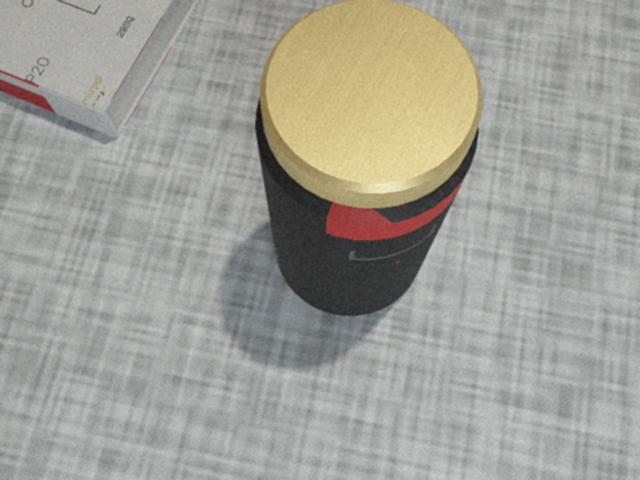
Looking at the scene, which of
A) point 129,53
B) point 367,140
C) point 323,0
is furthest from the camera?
point 323,0

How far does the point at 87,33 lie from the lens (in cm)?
34.6

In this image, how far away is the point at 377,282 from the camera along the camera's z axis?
0.27 meters

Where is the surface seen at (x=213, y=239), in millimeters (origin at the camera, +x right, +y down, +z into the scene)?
(-52, 0, 338)

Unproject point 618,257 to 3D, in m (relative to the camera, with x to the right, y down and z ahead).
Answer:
(0.146, 0.009, 0.337)

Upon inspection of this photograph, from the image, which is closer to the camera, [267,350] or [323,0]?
[267,350]

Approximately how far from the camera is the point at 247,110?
0.36 m

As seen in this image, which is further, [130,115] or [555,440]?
[130,115]

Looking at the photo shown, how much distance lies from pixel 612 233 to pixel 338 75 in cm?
20.2

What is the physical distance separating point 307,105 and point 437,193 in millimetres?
47

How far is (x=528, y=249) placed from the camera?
338 mm

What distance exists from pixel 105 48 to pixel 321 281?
169mm

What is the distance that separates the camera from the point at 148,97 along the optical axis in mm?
364

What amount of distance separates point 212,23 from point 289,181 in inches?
8.06

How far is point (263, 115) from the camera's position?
19.9cm

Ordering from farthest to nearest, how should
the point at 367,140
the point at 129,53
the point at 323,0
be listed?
the point at 323,0 → the point at 129,53 → the point at 367,140

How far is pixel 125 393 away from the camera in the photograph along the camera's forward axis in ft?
1.03

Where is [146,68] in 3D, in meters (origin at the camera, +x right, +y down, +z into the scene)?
(-0.091, -0.089, 0.361)

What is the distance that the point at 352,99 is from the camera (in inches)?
7.85

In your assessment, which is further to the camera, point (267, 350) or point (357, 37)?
point (267, 350)

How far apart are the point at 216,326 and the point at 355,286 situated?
0.276 ft

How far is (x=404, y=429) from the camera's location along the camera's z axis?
0.31m

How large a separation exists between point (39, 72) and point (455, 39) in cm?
22.3
